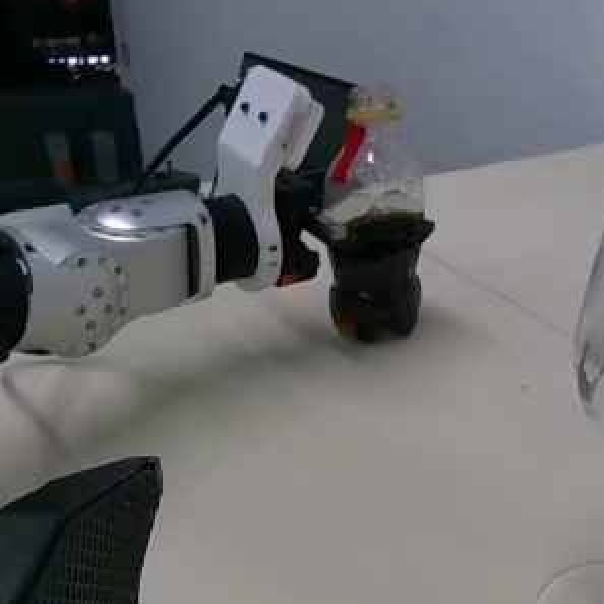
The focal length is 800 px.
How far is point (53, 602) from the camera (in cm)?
7.1
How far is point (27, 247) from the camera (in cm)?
36.3
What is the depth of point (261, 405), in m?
0.460
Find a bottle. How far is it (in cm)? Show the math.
Position in the image: (373, 179)
Edge pixels: (374, 88), (374, 216)
Apparent span = 216 - 88 = 128 px
Physical span ~ 7.4 cm
Depth = focal length * physical span / apparent span = 800 * 7.4 / 128 = 46.2 cm
